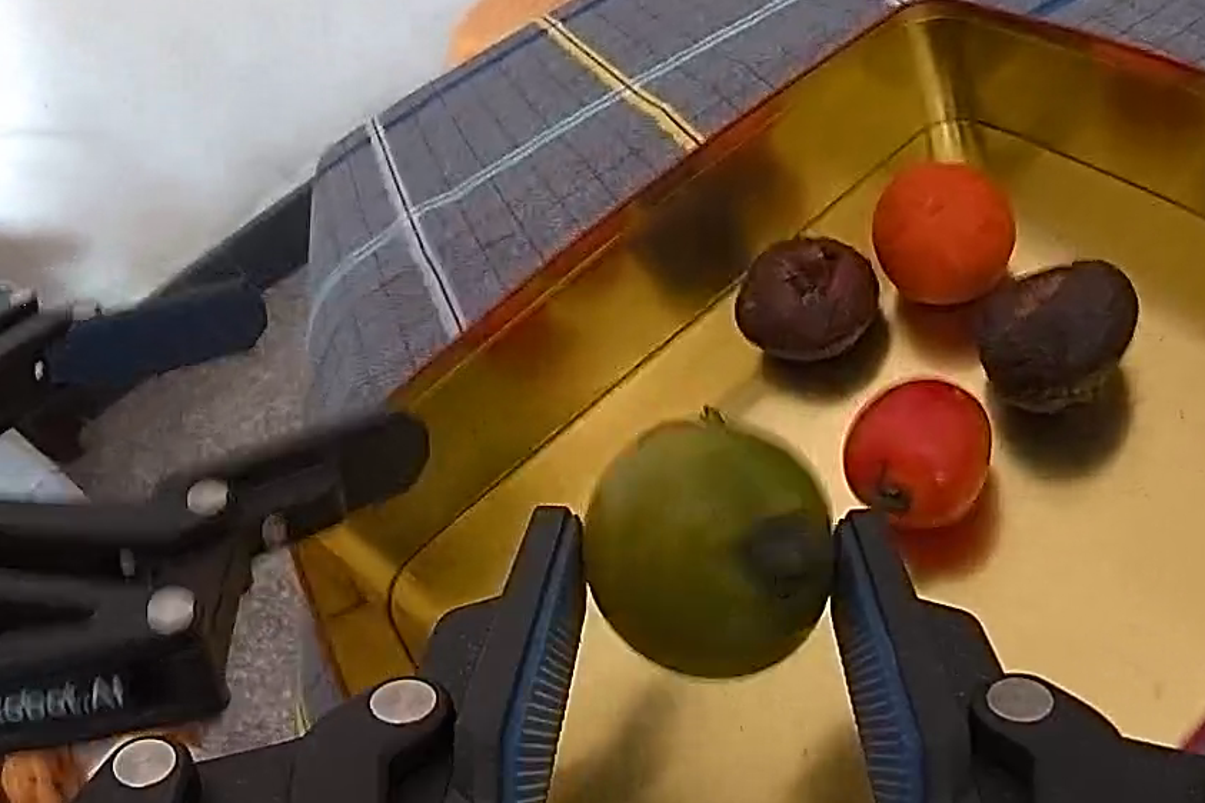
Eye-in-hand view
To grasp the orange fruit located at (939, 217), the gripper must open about 3.7 centimetres.
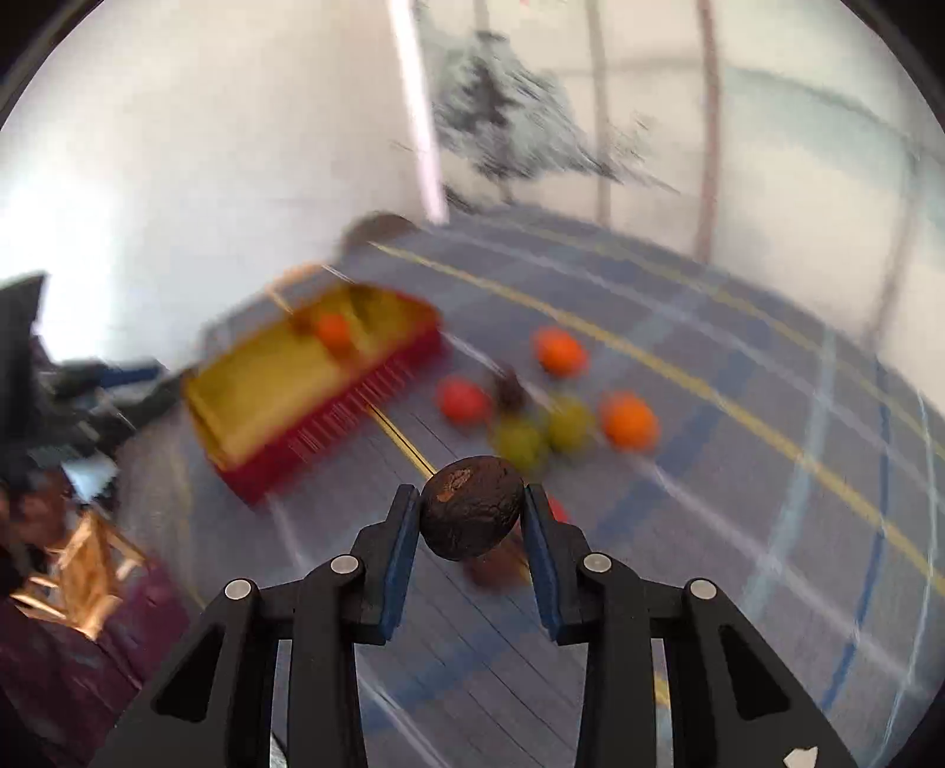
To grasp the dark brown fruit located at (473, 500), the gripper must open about 3.7 centimetres.
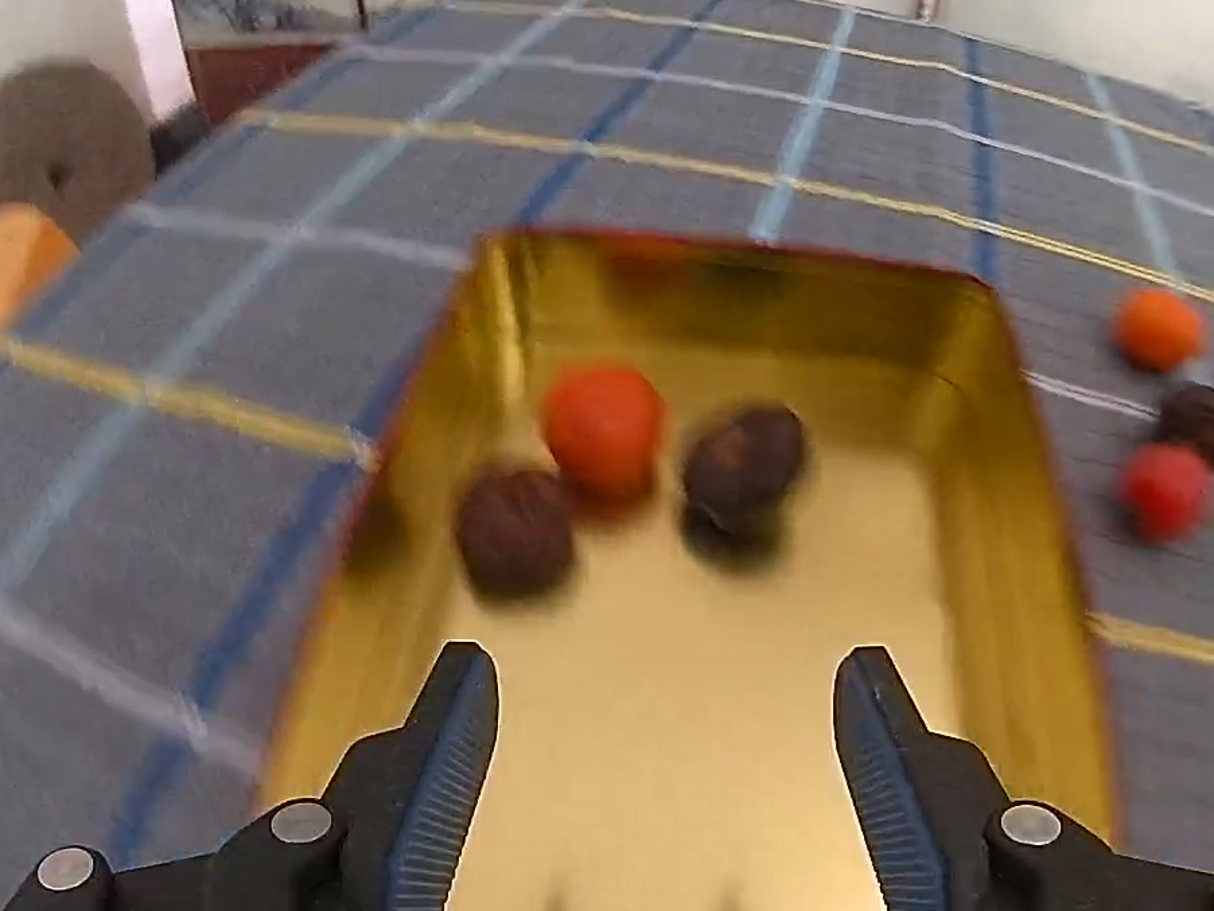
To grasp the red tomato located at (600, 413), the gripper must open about 3.5 centimetres.
